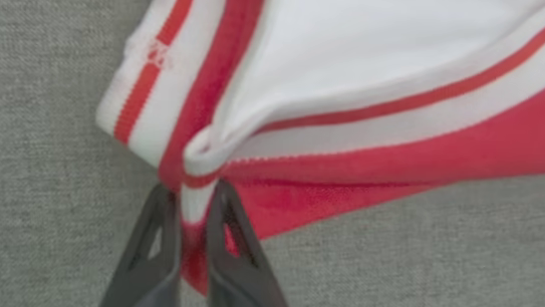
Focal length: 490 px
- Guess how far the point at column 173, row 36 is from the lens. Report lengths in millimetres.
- That's 127 mm.
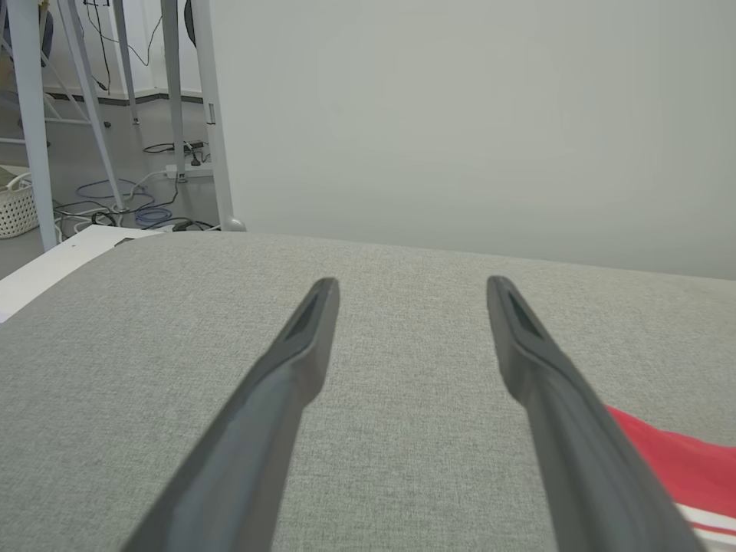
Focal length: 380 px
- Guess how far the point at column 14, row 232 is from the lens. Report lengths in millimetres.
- That's 1115 mm.
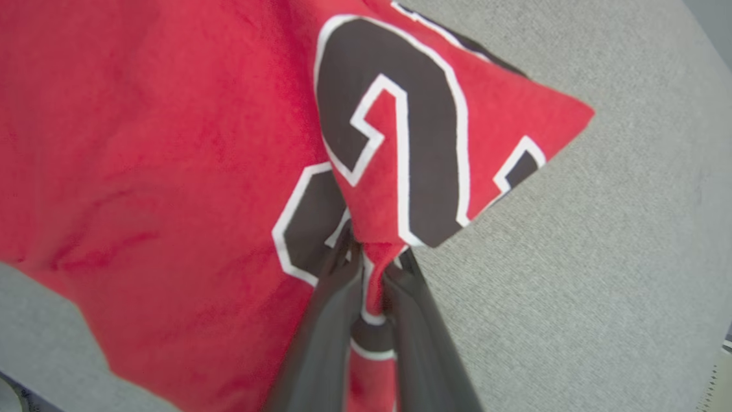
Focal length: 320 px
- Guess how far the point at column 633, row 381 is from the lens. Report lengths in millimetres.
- That's 219 mm.
